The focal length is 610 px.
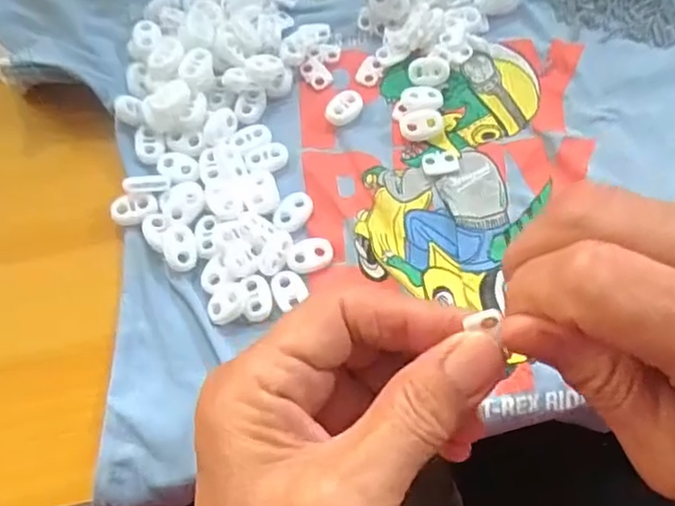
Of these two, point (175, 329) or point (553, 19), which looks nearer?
point (175, 329)

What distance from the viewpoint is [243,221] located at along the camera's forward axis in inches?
11.77

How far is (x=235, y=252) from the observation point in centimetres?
29.6

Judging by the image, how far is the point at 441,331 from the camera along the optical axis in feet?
0.587

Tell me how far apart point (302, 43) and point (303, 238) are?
0.375ft

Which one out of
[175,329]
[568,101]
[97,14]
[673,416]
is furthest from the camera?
[97,14]

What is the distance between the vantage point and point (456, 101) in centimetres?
32.8

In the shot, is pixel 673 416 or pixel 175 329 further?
pixel 175 329

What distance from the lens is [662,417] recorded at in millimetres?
163

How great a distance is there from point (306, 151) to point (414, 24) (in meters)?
0.094

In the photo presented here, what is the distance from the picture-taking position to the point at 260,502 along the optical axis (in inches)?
6.10

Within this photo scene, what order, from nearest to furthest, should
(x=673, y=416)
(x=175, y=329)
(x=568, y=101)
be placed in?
(x=673, y=416), (x=175, y=329), (x=568, y=101)

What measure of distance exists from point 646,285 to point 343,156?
0.645ft

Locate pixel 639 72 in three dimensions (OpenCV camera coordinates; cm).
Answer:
(16.5, -9.8, 32.6)

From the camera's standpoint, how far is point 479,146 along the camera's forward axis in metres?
0.318

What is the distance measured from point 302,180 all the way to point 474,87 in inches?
4.25

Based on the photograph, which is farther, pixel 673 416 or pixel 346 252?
pixel 346 252

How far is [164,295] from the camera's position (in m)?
0.297

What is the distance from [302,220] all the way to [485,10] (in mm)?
162

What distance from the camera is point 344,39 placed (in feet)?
1.139

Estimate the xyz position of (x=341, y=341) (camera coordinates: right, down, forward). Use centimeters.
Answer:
(0.1, 2.6, 18.1)

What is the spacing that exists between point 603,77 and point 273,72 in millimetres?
178

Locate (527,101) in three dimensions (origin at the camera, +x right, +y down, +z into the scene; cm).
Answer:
(10.2, -8.1, 32.4)
